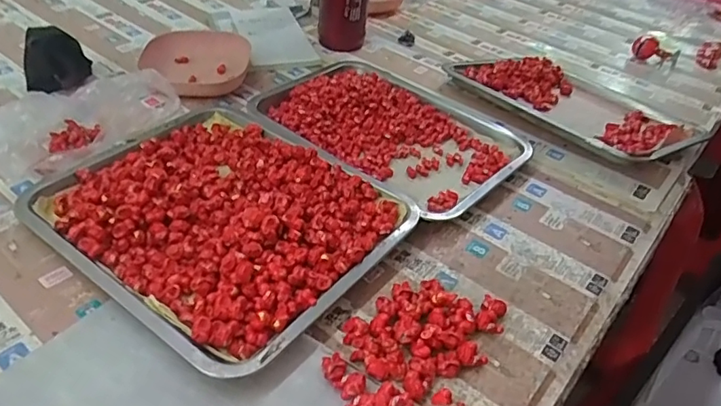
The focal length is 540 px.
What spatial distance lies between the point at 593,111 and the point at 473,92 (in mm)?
190

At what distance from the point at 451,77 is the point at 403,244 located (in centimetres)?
33.8

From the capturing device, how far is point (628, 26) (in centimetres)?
110.3

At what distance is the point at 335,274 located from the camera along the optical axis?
45.6 cm

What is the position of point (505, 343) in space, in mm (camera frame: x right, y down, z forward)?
(119, 115, 442)

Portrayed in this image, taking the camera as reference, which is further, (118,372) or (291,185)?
(291,185)

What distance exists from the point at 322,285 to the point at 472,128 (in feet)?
1.086

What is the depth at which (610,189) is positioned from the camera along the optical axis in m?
0.614

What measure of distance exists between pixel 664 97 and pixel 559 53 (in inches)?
7.50

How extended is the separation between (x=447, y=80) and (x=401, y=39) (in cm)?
18.3

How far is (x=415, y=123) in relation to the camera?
0.666m

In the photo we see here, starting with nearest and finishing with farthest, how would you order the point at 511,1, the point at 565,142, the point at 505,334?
the point at 505,334
the point at 565,142
the point at 511,1

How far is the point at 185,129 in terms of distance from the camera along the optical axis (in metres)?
0.608

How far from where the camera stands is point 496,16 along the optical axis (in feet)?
3.603

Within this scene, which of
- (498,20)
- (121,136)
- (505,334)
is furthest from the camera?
(498,20)

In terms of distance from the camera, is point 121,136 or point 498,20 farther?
point 498,20

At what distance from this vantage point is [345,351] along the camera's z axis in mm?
423

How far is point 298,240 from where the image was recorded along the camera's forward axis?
0.481 metres

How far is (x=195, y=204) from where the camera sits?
0.505 meters

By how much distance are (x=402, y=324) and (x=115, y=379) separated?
0.215m

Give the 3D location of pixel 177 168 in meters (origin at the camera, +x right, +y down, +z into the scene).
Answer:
(-0.187, -0.035, 0.552)

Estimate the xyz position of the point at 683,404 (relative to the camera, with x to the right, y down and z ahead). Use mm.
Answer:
(420, 263, 703)

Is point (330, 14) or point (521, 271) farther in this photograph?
point (330, 14)
